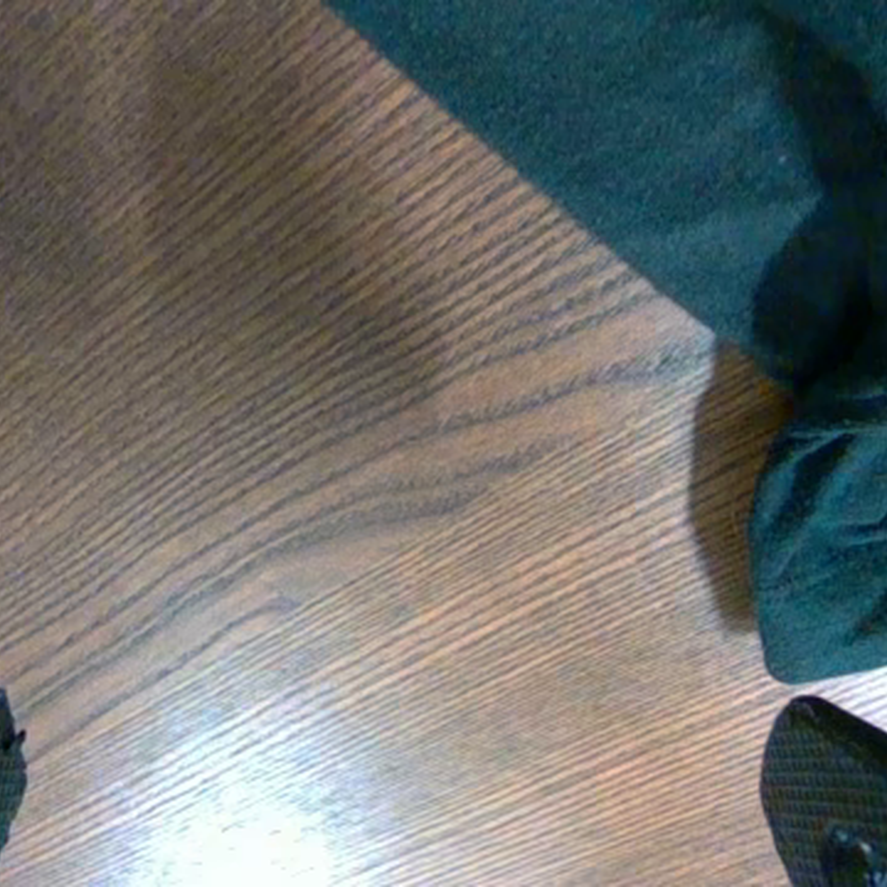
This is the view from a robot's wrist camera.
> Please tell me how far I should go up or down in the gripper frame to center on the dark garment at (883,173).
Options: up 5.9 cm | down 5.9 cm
up 5.9 cm
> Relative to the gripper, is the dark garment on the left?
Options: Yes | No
No
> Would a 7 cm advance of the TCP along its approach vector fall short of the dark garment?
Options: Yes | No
No
